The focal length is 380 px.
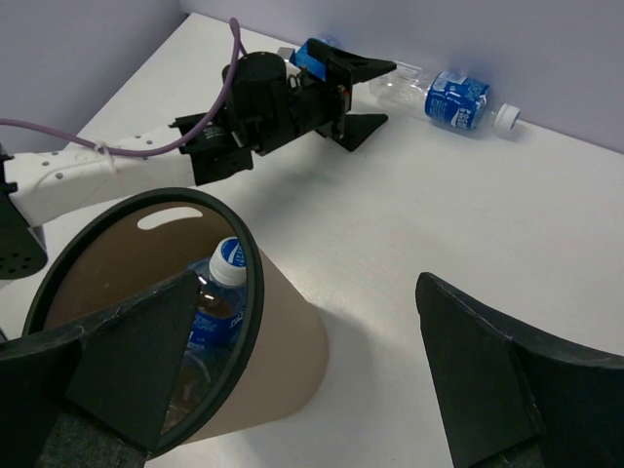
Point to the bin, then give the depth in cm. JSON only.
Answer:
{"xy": [283, 341], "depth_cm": 30.7}

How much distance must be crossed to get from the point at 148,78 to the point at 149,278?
59.0cm

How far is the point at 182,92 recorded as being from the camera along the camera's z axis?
74.2 centimetres

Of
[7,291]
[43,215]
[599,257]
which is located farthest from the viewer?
[7,291]

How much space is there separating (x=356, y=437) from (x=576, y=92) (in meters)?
0.46

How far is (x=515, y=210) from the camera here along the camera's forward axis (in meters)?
0.47

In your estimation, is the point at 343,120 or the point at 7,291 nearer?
the point at 343,120

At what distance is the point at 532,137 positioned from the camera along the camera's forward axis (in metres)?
0.51

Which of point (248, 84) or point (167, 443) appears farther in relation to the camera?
point (248, 84)

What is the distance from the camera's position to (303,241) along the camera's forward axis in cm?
53.6

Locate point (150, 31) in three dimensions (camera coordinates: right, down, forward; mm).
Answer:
(-381, -448, 850)

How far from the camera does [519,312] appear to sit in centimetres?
42.6

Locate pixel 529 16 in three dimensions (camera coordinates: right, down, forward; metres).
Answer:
(0.221, -0.227, 0.399)

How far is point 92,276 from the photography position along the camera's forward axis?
0.33m

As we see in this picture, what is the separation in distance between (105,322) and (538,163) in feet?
1.74

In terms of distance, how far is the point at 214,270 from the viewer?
11.02 inches

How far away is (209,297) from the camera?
29.7cm

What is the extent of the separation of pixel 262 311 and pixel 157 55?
77.5 cm
